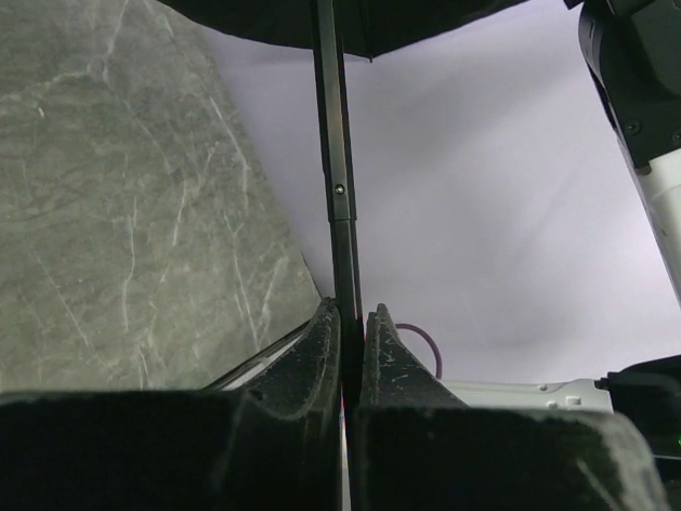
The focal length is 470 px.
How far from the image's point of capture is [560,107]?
486 mm

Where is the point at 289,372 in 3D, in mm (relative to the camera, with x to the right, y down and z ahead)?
(-9, 22, 90)

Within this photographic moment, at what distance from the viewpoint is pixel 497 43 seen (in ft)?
1.642

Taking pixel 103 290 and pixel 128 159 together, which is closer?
pixel 103 290

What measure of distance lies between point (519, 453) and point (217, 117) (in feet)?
2.057

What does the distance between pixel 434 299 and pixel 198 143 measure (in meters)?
0.352

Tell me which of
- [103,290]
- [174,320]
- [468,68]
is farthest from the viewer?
[468,68]

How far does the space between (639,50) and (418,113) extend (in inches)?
16.85

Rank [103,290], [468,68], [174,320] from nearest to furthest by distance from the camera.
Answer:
[103,290]
[174,320]
[468,68]

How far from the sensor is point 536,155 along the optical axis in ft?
1.672

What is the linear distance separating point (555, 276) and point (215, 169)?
42.4 centimetres

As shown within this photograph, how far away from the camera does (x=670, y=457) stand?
245 millimetres

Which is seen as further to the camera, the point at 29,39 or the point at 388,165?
the point at 388,165

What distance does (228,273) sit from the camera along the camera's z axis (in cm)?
53.1

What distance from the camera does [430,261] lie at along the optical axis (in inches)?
23.83

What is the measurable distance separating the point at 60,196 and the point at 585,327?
0.555 metres

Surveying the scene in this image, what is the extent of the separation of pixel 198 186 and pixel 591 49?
447 millimetres

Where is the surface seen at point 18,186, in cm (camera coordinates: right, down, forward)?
(-25.1, -5.4, 38.7)

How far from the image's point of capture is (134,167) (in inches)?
18.89

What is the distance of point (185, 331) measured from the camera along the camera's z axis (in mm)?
460

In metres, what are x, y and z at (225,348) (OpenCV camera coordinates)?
(-0.116, 0.095, 0.491)

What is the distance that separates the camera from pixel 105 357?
0.392 meters
